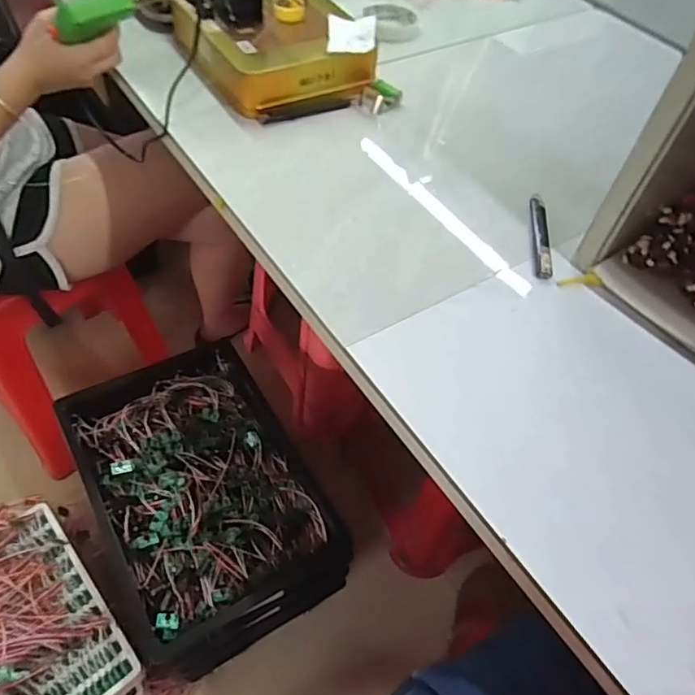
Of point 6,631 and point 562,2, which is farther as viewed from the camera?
point 562,2

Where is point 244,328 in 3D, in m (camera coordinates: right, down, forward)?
(-0.253, -0.044, 1.342)

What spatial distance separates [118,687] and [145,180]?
0.764 metres

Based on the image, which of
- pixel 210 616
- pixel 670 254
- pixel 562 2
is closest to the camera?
pixel 670 254

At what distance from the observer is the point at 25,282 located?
2.726ft

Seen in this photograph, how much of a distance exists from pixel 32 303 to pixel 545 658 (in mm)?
835

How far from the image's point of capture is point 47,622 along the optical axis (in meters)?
0.792

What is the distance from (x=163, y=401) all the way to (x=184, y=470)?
0.440 feet

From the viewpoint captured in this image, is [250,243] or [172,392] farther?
[172,392]

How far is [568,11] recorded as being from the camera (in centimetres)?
92.5

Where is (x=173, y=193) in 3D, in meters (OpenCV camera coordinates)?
(-0.283, -0.249, 0.900)

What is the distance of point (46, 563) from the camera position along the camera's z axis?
33.75 inches

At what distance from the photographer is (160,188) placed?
2.916 feet

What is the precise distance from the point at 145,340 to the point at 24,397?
0.232 m

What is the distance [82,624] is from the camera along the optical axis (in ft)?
2.632

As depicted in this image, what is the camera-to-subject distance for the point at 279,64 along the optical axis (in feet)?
2.209

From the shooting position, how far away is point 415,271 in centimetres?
55.5

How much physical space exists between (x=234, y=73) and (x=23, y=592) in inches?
31.53

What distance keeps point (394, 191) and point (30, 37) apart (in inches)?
17.78

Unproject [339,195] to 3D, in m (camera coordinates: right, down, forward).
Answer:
(-0.009, -0.163, 0.603)

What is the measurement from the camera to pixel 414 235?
1.907ft

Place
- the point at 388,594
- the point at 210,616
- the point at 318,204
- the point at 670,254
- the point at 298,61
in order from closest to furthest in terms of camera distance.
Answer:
1. the point at 670,254
2. the point at 318,204
3. the point at 298,61
4. the point at 210,616
5. the point at 388,594

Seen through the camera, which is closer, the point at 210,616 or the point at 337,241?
the point at 337,241
